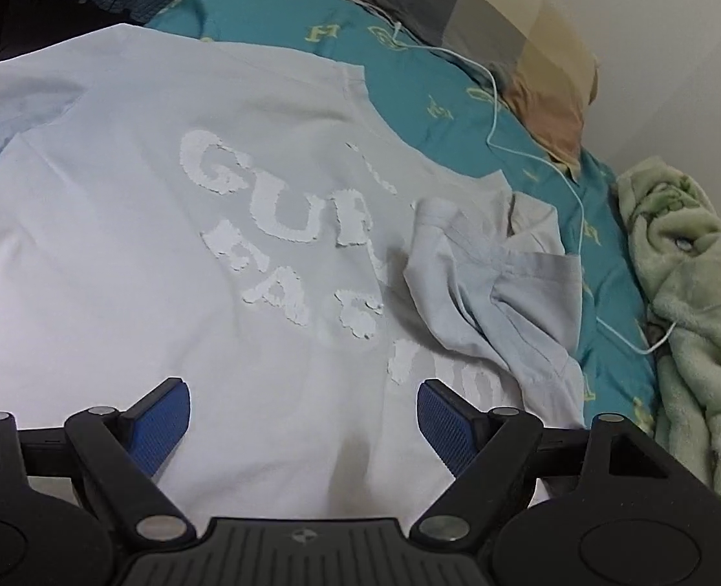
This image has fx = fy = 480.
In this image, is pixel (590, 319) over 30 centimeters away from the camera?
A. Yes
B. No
A. Yes
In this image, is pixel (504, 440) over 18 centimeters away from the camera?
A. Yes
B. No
B. No
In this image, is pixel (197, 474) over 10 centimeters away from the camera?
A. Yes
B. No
A. Yes
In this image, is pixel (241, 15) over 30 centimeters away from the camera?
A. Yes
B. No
A. Yes
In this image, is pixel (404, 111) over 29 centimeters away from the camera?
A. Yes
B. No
A. Yes
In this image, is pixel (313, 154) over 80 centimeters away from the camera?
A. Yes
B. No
B. No
